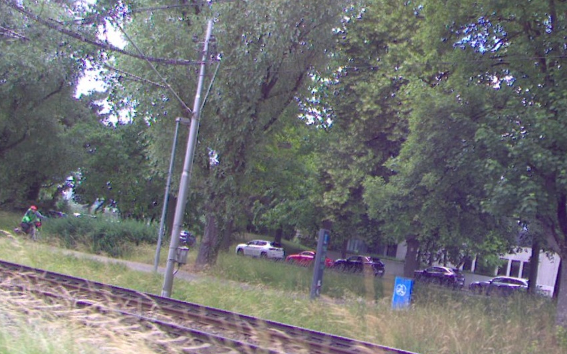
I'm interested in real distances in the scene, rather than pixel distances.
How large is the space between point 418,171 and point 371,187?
5.20 feet

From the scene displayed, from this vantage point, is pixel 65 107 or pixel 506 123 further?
pixel 65 107

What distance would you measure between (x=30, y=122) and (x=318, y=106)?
16662mm

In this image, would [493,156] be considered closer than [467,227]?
Yes

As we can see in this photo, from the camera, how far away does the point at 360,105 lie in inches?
975

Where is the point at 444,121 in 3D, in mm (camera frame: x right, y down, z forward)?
(5351, -1822, 21615)

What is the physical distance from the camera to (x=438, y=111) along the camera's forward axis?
61.7 feet

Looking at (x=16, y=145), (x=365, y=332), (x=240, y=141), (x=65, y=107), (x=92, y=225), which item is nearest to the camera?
(x=365, y=332)

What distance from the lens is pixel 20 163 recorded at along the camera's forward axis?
4561 centimetres

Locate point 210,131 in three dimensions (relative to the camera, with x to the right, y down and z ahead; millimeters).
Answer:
(-2980, -1827, 30110)

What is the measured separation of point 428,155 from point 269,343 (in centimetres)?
1023

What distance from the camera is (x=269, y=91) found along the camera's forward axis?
2976 cm

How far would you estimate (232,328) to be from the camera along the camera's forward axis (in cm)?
1402

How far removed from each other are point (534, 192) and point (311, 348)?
7.44 metres

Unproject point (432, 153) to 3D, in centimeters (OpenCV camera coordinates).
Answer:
(449, -73, 1960)

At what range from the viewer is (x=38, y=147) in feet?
154

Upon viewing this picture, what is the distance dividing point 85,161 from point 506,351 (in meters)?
35.2

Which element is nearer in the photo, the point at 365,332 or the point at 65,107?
the point at 365,332

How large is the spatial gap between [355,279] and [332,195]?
896 cm

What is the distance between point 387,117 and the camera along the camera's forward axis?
24.6 m

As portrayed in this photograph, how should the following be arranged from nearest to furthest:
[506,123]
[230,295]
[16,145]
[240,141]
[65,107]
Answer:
1. [506,123]
2. [230,295]
3. [240,141]
4. [16,145]
5. [65,107]

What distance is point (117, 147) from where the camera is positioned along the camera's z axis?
40.5 meters

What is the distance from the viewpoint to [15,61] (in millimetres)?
40579
